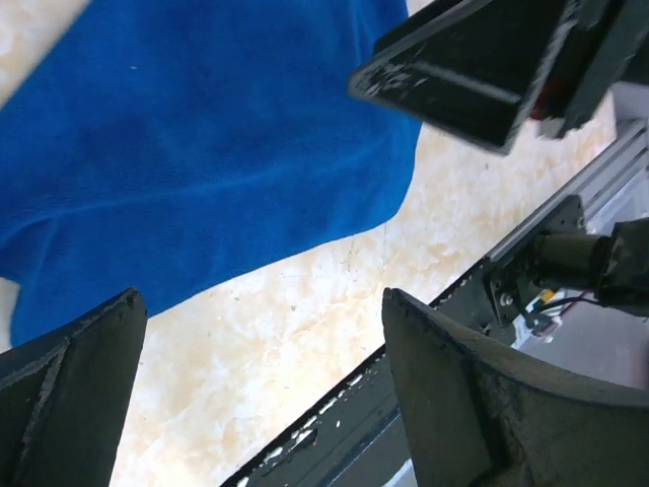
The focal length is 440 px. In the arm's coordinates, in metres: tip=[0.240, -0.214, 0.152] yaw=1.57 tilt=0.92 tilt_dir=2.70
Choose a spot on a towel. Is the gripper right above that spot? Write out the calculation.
Towel: pixel (178, 157)
Spot straight below the gripper: (153, 262)
Offset right in the picture ≈ 0.015 m
Offset up in the picture ≈ 0.064 m
Picture right, in the arm's axes = (cos(yaw), sin(yaw)) = (cos(1.57), sin(1.57)) = (0.001, 1.000)
Picture up, in the arm's axes = (-sin(yaw), cos(yaw)) = (-1.000, 0.001)
Move = offset right * picture right + offset up * picture up = 0.015 * (0.001, 1.000) + 0.064 * (-1.000, 0.001) = (-0.064, 0.015) m
Goal = tip + move = (0.240, -0.214) + (-0.064, 0.015) = (0.176, -0.199) m
Distance to move = sqrt((-0.064)^2 + 0.015^2) = 0.066 m
Lined up (within 0.02 m)? 0.066 >= 0.02, so no
